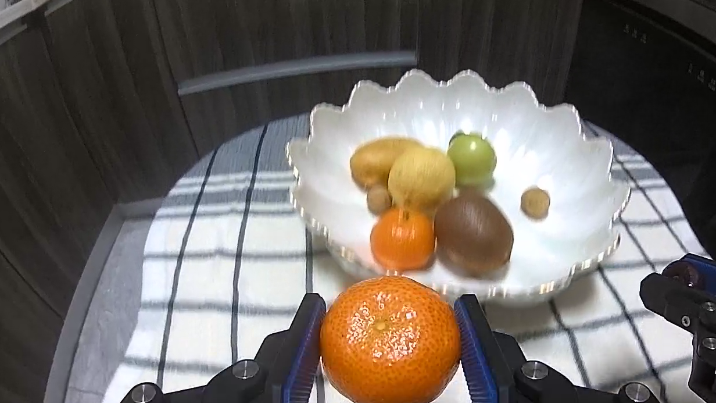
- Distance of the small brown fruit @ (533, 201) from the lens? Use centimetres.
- The small brown fruit @ (533, 201) sits about 29.5 cm away.
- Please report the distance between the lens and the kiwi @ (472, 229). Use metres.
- Roughly 0.239 m.
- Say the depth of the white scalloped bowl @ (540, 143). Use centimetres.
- Around 34.5 cm.
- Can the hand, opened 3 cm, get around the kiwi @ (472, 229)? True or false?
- false
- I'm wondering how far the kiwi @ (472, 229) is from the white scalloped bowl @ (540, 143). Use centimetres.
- Around 16.8 cm, point to point.
